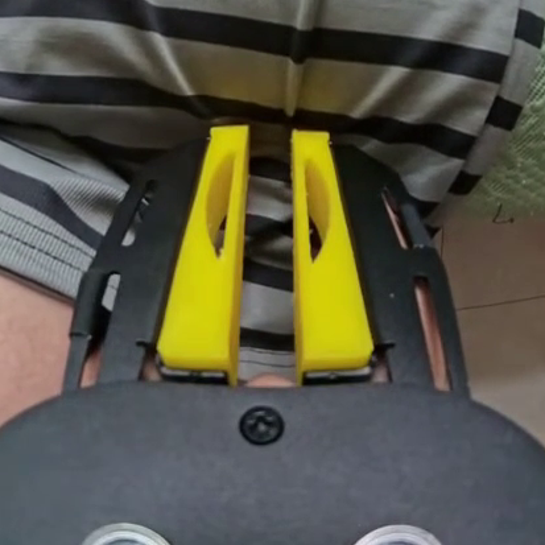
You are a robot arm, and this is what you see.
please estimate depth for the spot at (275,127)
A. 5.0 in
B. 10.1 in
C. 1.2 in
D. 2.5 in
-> A. 5.0 in
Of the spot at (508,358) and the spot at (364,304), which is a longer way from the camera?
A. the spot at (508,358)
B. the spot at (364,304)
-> A. the spot at (508,358)
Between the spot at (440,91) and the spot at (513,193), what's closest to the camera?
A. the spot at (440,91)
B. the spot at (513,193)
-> A. the spot at (440,91)
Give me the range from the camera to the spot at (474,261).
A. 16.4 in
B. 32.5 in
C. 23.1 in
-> C. 23.1 in
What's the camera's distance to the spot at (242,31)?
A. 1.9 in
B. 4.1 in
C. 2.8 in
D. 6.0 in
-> B. 4.1 in
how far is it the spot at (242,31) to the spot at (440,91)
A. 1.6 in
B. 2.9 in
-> B. 2.9 in
